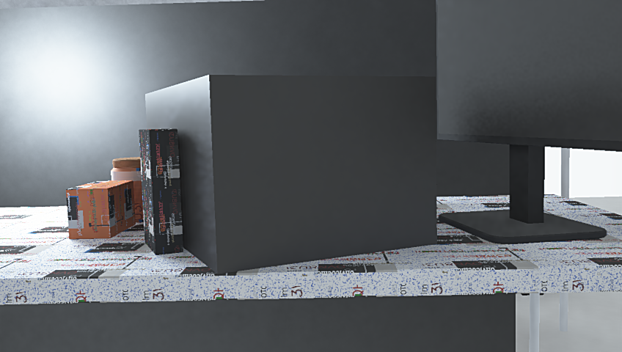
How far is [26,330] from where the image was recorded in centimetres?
160.4

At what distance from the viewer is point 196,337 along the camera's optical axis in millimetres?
1597

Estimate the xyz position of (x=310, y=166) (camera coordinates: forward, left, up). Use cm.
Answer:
(70.6, 0.0, 1.2)

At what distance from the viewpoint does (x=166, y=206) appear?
0.771 metres

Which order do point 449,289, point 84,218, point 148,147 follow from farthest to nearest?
point 84,218
point 148,147
point 449,289

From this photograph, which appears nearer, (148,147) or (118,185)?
(148,147)

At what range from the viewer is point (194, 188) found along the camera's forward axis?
73.7 centimetres

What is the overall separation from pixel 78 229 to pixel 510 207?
656 mm

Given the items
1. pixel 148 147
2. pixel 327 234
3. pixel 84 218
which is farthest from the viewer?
pixel 84 218

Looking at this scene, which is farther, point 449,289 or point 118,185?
point 118,185

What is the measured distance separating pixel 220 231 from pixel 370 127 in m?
0.224

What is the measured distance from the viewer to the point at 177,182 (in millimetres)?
775

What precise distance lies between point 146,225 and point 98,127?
813 mm

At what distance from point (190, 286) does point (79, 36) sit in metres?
1.088

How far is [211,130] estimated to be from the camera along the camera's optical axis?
65.2 cm

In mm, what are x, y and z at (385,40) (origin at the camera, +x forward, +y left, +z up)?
(1516, -189, 343)

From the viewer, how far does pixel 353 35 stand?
59.71 inches

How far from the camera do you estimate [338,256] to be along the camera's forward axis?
73.1 centimetres

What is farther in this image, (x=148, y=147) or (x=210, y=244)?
(x=148, y=147)

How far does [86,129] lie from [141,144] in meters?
0.814

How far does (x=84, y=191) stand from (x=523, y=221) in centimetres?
65.1

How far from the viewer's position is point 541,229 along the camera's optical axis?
0.824m

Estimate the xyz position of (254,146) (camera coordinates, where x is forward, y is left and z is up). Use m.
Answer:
(0.675, 0.063, 0.034)
